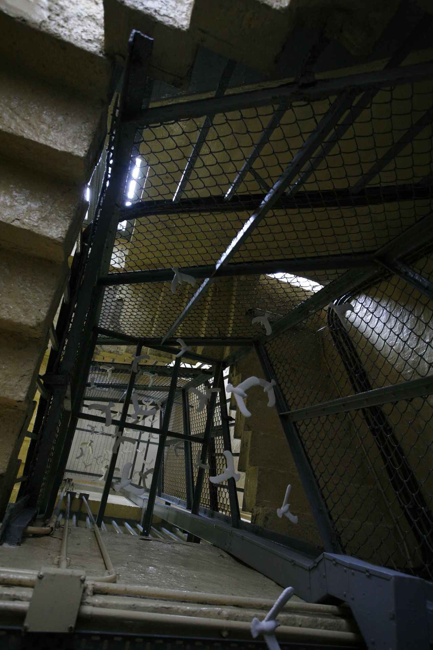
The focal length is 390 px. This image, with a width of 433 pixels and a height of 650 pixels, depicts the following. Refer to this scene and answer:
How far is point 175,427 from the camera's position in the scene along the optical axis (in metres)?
6.31

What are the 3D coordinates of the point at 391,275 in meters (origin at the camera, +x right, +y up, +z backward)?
(1.12, 0.32, -2.50)

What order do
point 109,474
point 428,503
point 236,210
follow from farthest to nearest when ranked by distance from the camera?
1. point 109,474
2. point 428,503
3. point 236,210

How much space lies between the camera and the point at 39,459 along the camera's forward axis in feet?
6.67

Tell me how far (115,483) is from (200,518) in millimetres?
940

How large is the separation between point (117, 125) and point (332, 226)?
128cm

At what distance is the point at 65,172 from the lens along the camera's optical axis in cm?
168

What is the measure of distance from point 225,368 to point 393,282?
207 cm

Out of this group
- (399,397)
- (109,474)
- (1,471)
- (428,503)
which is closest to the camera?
(1,471)

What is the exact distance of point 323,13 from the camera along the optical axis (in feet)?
5.19

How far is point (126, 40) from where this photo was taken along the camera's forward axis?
163 cm

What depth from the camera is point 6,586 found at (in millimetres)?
1095

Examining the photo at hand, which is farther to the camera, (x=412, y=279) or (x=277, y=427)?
(x=277, y=427)

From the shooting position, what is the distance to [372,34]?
1584mm

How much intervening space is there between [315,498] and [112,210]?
2.05m

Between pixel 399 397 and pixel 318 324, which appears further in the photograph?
pixel 318 324

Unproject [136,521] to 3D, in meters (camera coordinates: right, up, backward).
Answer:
(-1.30, -3.19, -6.34)

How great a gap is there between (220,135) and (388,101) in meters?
0.88

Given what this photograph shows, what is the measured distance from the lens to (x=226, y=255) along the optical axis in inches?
96.3

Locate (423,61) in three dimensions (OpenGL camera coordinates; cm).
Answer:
(87, 110, -164)

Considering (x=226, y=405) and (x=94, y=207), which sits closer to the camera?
(x=94, y=207)

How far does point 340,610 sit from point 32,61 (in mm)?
2615

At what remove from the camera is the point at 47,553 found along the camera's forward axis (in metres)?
1.69
